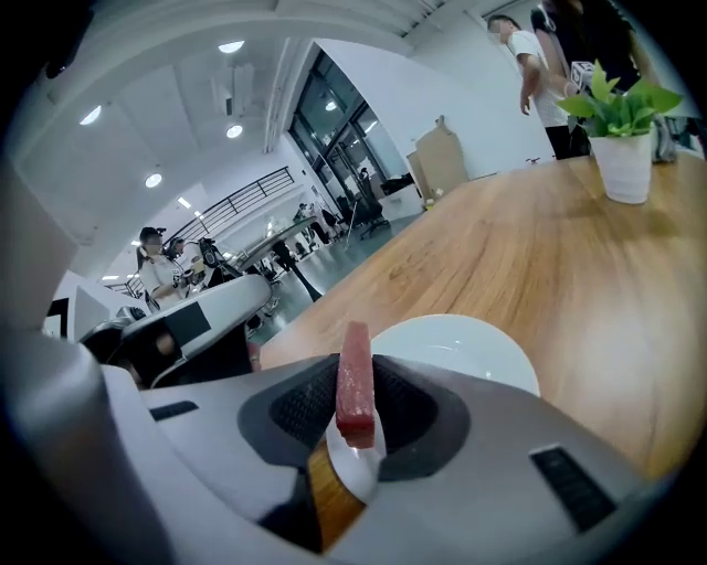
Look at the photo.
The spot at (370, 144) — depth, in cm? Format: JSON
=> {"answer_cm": 328.9}
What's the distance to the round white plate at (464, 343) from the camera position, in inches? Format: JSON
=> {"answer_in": 4.9}
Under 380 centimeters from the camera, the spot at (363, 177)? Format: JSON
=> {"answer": true}
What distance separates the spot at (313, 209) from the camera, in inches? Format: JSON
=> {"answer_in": 220.8}
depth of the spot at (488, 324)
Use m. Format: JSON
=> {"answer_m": 0.120}
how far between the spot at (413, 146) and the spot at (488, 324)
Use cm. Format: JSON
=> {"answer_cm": 345.6}
